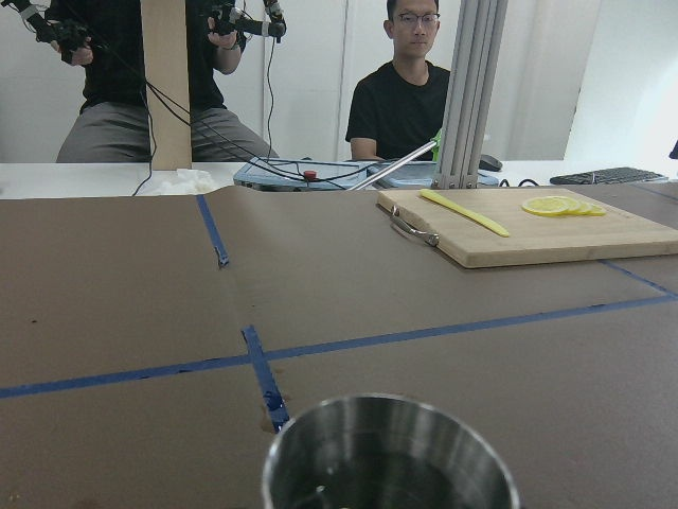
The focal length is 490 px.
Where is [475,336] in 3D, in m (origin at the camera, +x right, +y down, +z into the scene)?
(0.103, 0.060, 0.375)

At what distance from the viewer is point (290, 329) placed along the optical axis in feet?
1.20

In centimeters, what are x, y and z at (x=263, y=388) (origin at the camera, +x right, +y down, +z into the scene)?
(-4.7, 8.0, 30.1)

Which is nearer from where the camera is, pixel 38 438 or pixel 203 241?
pixel 38 438

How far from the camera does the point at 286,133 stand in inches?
102.92

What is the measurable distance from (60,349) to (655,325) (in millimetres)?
457

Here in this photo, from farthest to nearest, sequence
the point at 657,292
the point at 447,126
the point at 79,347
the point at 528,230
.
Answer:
the point at 447,126
the point at 528,230
the point at 657,292
the point at 79,347

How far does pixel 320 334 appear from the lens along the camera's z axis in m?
0.36

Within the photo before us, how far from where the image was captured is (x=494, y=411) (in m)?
0.29

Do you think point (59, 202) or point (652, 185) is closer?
point (59, 202)

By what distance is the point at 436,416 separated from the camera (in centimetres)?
24.2

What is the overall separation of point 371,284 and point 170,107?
3.038 ft

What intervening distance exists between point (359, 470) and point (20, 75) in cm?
245.2

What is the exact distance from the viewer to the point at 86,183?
106.2cm

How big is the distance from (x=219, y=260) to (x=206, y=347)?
0.15 meters

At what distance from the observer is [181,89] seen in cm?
117.3

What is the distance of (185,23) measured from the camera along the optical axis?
1139mm

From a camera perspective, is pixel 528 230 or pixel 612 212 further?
pixel 612 212

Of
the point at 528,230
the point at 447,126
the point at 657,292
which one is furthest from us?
the point at 447,126

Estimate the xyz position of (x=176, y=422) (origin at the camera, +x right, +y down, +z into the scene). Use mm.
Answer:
(-89, 90, 269)

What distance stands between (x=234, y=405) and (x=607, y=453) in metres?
0.21

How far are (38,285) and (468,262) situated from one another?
0.39 m

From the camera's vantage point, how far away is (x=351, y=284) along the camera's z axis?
0.45m
